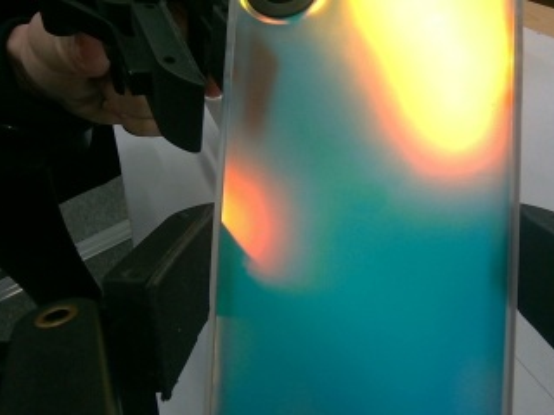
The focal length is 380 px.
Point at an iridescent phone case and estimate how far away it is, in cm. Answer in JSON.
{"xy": [366, 230], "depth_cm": 7.9}
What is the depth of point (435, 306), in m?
0.08
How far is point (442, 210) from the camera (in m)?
0.08
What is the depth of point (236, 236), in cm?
7.9
